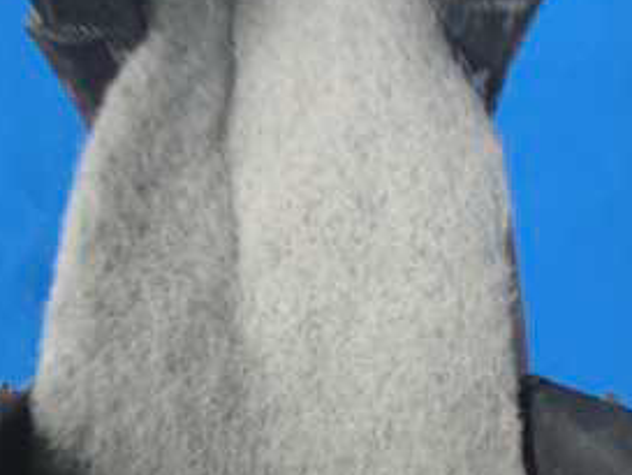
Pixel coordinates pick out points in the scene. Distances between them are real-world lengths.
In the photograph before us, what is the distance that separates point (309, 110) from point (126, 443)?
0.041 metres

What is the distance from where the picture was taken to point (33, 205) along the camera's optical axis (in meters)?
0.359

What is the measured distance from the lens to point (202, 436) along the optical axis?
14.9 cm

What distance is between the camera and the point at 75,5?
0.479 ft

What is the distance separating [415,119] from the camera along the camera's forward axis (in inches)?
6.33

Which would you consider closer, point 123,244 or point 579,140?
point 123,244

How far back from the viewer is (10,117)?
14.68 inches

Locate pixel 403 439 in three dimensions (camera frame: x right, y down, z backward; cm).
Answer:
(0.9, 2.0, -14.7)

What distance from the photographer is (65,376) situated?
15.2 cm

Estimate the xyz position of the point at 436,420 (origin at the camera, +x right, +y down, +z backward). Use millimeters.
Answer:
(12, 18, -148)

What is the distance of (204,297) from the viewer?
0.155m

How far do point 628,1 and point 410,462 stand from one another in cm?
25.2

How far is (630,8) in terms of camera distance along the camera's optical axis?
0.374 m

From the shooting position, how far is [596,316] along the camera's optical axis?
0.332m

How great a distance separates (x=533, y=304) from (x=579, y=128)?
1.90 inches

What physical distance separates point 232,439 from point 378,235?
26 millimetres

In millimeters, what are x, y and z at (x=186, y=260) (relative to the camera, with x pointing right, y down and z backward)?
(-13, 2, -157)

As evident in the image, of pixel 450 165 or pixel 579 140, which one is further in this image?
pixel 579 140

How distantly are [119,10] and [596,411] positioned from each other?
0.203 feet

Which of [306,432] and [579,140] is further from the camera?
[579,140]

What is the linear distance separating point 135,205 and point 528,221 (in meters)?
0.199
